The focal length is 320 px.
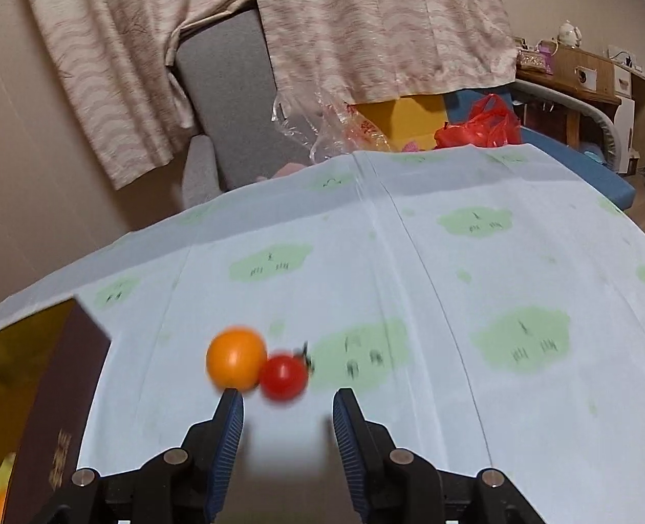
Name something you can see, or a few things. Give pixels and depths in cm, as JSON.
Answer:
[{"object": "tablecloth", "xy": [447, 283], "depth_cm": 20.2}, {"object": "loose cherry tomato", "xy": [283, 376], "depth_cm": 15.0}]

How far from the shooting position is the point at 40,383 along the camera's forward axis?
0.131m

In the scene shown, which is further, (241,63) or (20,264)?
(20,264)

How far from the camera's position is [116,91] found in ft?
2.353

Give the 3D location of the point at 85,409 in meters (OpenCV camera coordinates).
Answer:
(-0.176, 0.104, 0.166)

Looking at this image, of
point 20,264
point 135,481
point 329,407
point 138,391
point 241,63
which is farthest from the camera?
point 20,264

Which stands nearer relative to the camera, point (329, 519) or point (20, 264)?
point (329, 519)

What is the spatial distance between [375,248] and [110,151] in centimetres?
94.8

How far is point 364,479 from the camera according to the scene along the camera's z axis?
6.5cm

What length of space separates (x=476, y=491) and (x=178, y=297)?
0.843 ft

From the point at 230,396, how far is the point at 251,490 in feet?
0.210

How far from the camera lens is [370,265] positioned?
23.1 centimetres

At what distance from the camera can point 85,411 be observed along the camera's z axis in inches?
6.47

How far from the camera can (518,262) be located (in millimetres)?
204

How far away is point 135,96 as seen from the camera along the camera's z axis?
0.730 m

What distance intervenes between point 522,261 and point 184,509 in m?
0.247

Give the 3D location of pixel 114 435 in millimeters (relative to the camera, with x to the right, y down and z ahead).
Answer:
(-137, 111, 151)

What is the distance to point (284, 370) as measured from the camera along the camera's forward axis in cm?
15.2
